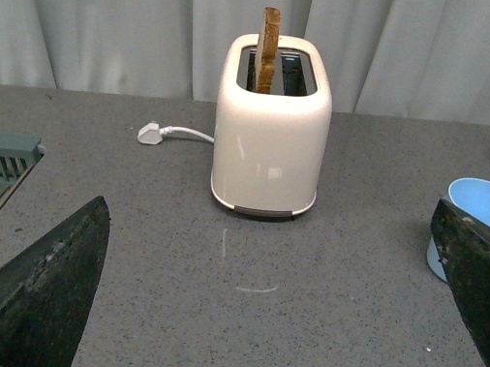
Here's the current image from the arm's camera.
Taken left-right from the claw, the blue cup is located 27cm to the right.
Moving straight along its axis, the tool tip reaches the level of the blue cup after 25cm.
